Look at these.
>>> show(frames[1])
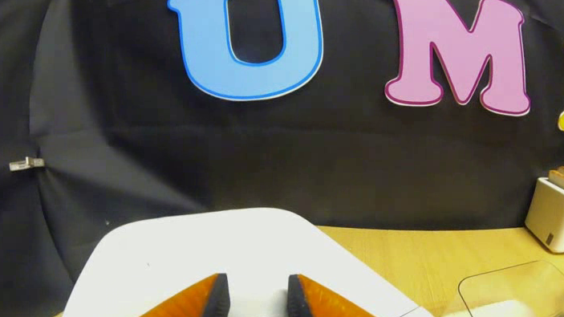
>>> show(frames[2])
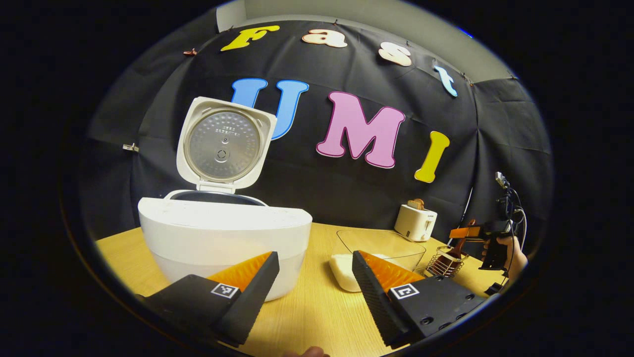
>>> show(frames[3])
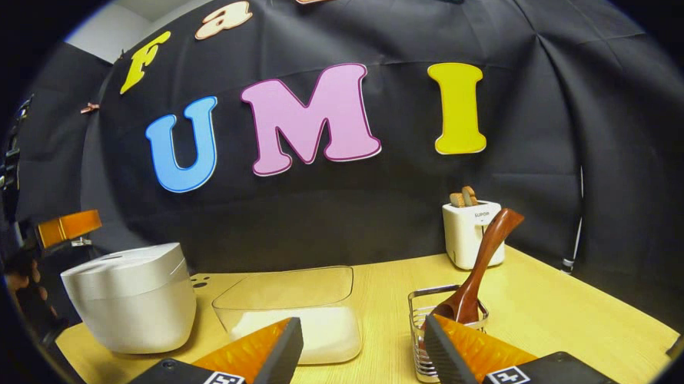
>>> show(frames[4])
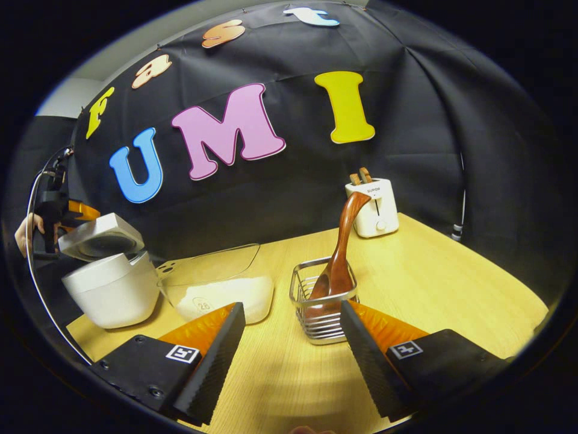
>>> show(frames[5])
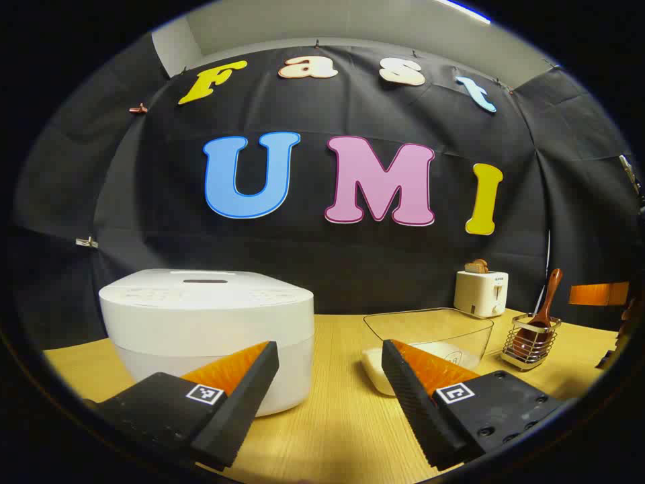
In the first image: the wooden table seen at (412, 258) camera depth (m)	0.498
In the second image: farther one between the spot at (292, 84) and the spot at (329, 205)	spot at (329, 205)
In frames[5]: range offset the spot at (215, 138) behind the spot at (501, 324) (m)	0.176
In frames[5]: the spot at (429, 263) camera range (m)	0.631
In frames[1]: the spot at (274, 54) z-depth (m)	0.430
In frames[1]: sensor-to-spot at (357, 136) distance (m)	0.482
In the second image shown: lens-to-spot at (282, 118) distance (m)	0.546
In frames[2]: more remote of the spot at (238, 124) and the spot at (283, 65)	spot at (283, 65)
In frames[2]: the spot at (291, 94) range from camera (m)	0.527
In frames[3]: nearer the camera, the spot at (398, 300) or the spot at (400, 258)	spot at (398, 300)
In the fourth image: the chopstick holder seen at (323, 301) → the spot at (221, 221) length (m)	0.618
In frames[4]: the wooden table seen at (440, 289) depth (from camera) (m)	0.215
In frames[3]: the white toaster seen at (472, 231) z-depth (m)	0.495
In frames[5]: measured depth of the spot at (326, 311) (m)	0.676
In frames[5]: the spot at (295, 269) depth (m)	0.653
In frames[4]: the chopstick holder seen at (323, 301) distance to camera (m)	0.182
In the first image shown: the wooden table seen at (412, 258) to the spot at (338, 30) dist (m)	0.561
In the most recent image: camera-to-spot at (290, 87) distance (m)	0.592
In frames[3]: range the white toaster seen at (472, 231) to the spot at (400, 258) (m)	0.279
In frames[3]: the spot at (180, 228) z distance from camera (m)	0.718
